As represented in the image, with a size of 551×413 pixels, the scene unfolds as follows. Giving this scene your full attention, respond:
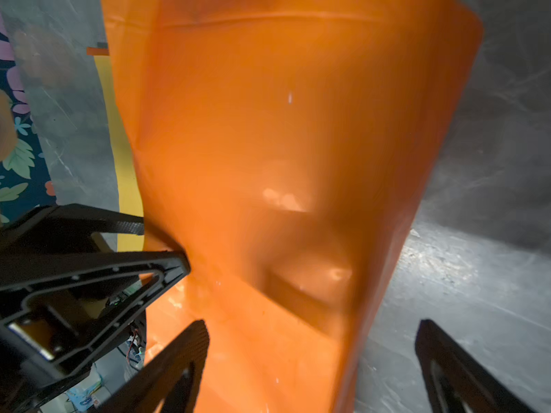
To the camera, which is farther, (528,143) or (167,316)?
(167,316)

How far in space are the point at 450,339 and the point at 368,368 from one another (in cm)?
13.1

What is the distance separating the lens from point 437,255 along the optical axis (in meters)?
0.123

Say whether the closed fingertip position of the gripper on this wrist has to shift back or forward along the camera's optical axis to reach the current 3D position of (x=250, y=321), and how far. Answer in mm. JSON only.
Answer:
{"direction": "forward", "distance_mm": 36}

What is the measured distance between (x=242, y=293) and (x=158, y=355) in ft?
0.166

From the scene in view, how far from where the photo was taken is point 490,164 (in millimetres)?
97

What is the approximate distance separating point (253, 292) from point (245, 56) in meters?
0.099

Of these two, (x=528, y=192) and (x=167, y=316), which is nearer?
(x=528, y=192)

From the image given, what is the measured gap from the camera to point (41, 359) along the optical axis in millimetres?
135

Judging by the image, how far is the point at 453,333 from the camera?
128 mm

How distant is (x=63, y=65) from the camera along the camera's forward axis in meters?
0.352

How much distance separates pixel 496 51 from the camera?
3.39 inches

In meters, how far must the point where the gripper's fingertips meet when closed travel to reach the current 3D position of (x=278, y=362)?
0.046

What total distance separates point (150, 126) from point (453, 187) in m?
0.155

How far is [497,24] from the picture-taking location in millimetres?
84

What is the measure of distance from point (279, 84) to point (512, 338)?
6.69 inches

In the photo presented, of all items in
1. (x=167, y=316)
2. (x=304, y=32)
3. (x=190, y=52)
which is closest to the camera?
(x=304, y=32)

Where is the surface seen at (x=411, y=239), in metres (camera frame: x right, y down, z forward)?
(0.082, 0.019, 0.129)

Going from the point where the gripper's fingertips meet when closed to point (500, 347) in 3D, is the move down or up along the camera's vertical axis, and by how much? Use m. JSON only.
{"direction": "down", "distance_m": 0.027}

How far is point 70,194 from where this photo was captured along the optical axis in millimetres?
495

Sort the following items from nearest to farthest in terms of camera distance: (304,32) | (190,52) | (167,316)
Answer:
(304,32)
(190,52)
(167,316)

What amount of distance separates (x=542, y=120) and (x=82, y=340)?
9.75 inches

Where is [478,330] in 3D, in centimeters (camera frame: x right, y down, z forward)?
(11.8, 6.8, 12.0)

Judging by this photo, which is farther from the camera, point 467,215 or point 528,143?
point 467,215

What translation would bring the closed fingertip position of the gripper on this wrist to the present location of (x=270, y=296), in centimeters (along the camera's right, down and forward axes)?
(-1.5, -0.7, 2.2)

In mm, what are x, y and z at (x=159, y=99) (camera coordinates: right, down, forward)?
(-50, -45, 111)

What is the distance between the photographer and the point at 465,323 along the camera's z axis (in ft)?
0.403
